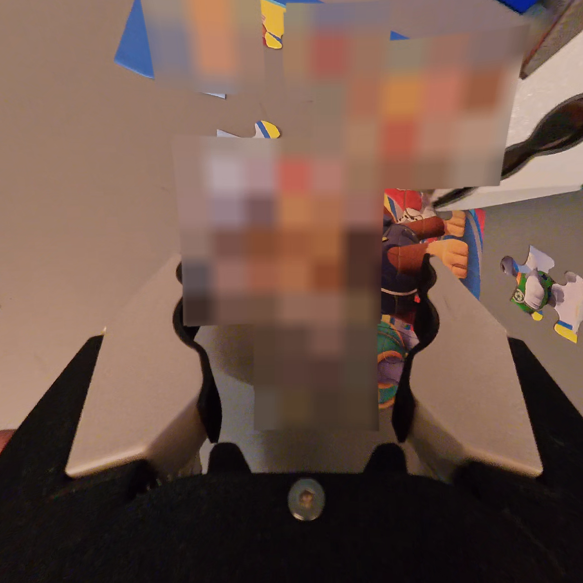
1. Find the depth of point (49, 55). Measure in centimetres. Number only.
16.4
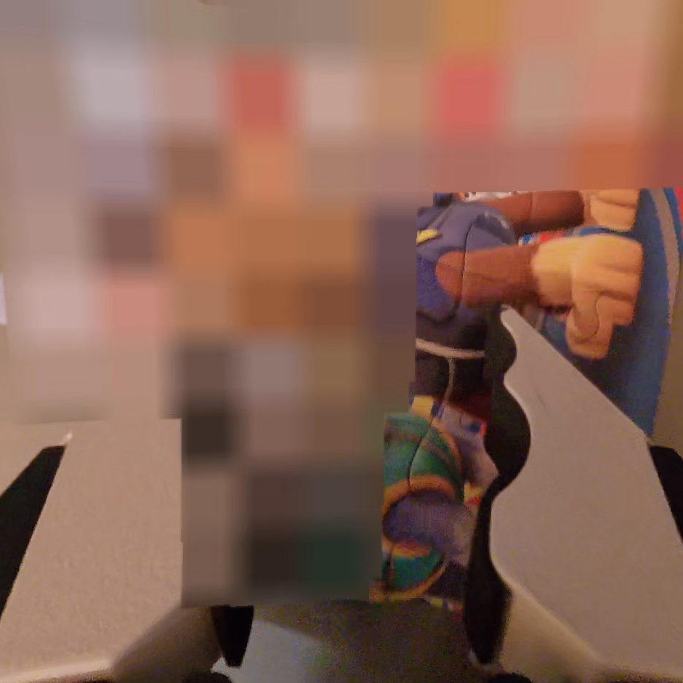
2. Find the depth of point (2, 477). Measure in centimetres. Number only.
14.7
